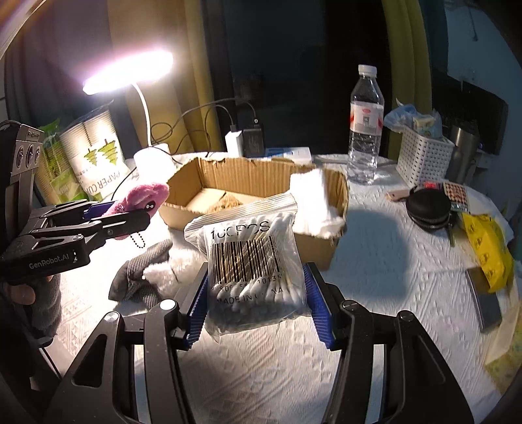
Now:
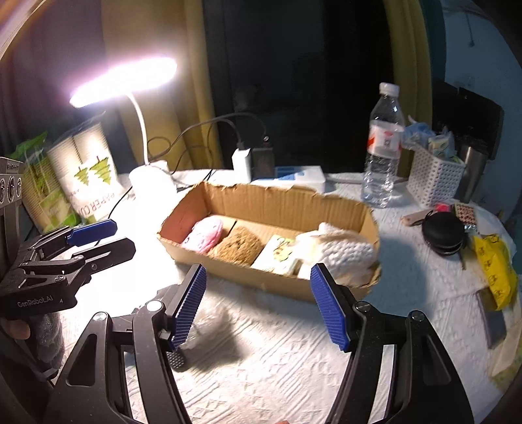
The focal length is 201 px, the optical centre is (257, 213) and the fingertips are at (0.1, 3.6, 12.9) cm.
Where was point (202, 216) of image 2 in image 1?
[197, 190]
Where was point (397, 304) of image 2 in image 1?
[373, 269]
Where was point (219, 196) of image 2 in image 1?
[211, 170]
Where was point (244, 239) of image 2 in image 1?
[229, 204]
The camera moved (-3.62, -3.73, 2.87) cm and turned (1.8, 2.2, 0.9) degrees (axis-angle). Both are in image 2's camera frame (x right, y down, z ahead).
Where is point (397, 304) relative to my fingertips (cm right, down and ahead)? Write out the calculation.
Same point in image 1: (373, 269)
Lens distortion: too large to triangulate
Depth by eye ≈ 18.6 cm
Right of the camera ≈ 17.3 cm
Down from the camera ≈ 11.4 cm
Offset = (right, down, depth) − fingertips = (17.3, 11.4, 18.6) − (0.1, 3.6, 12.9) = (17.2, 7.8, 5.7) cm
Between the fingers? no
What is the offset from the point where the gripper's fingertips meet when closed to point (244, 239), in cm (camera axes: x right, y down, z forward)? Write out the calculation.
Same point in image 1: (229, 204)
Lens distortion: small
Without the rotation = (229, 204) rotated by (-1.8, -2.2, -0.9) degrees = (221, 211)
Disparity in y = 211 − 239 = -28 px
Pixels from centre = 211 − 213 = -2 px
Depth = (focal length × move down − pixels from centre × move ahead) ÷ disparity = (201 × (-3.73) − (-2) × 2.87) ÷ (-28) = (-749.73 − (-5.74)) ÷ (-28) = -743.99 ÷ (-28) = 26.6 cm
Right of the camera ≈ -1.7 cm
Down from the camera ≈ 3.6 cm
Offset = (right, down, depth) − fingertips = (-1.7, 3.6, 26.6) − (0.1, 3.6, 12.9) = (-1.8, 0.0, 13.7) cm
Between the fingers? no
